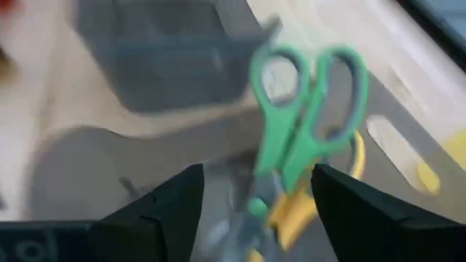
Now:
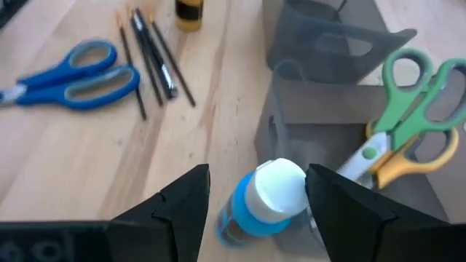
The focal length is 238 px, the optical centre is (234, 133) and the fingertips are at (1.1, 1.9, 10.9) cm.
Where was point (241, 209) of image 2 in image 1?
out of view
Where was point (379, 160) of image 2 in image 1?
[276, 209]
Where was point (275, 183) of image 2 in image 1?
out of view
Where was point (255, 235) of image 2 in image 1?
out of view
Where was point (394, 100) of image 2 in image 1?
[271, 121]
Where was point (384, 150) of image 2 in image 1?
[278, 194]
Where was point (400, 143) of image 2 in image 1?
[292, 181]
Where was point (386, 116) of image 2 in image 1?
[267, 147]
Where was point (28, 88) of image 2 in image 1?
out of view
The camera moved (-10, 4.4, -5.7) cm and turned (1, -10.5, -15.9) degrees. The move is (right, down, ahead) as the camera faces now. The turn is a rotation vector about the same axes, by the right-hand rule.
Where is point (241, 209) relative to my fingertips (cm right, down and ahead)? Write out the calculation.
Match in image 1: out of view, so can't triangulate
Estimated depth ~ 11.8 cm
Right of the camera = (x - centre x) * depth / focal length = (241 - 234) * 11.8 / 238 = 0.3 cm
Down from the camera = (y - centre y) * depth / focal length = (209 - 133) * 11.8 / 238 = 3.8 cm
Offset = (right, down, depth) - fingertips = (0.3, 3.8, 11.8) - (1.1, 1.9, 10.9) = (-0.8, 1.9, 0.9) cm
Between the fingers? no
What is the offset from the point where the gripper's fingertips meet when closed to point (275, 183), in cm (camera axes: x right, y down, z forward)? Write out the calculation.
Match in image 1: out of view, so can't triangulate
Estimated depth ~ 10.6 cm
Right of the camera = (x - centre x) * depth / focal length = (275 - 234) * 10.6 / 238 = 1.8 cm
Down from the camera = (y - centre y) * depth / focal length = (183 - 133) * 10.6 / 238 = 2.2 cm
Offset = (right, down, depth) - fingertips = (1.8, 2.2, 10.6) - (1.1, 1.9, 10.9) = (0.7, 0.3, -0.3) cm
Between the fingers? yes
